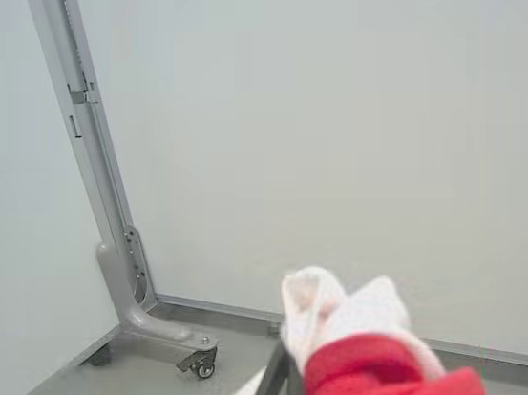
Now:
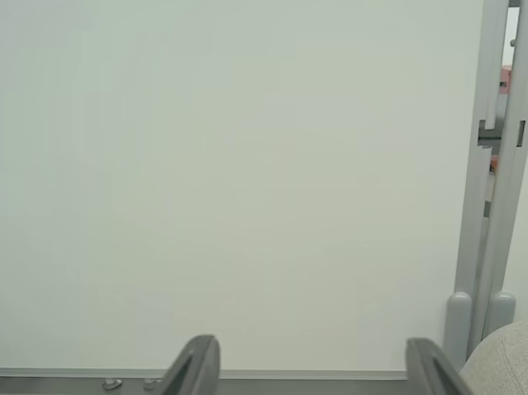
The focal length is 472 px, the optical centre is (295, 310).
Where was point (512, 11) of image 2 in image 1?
out of view
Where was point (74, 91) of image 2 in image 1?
[293, 25]
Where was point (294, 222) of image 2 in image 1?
[508, 183]
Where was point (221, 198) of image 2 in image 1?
[428, 150]
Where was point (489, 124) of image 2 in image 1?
out of view
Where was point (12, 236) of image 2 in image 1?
[210, 173]
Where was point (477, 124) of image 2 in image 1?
out of view
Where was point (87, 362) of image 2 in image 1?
[259, 303]
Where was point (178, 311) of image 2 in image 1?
[357, 266]
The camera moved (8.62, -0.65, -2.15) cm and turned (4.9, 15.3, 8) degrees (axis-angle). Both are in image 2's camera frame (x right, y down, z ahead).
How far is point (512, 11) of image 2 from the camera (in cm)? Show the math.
Same point in image 1: out of view, so can't triangulate
Depth by eye ≈ 57.2 cm
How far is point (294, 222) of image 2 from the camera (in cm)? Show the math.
Same point in image 1: (508, 183)
Lens distortion: small
Without the rotation = (508, 183) rotated by (-4.9, -15.3, -8) degrees = (353, 216)
Shift in x = 353 - 294 = 59 px
Pixels from centre = 353 - 295 = 58 px
Depth = (focal length × move right - pixels from centre × move ahead) / shift = (472 × 8.62 - 58 × (-2.15)) / 59 = (4068.64 - (-124.7)) / 59 = 4193.34 / 59 = 71.1 cm
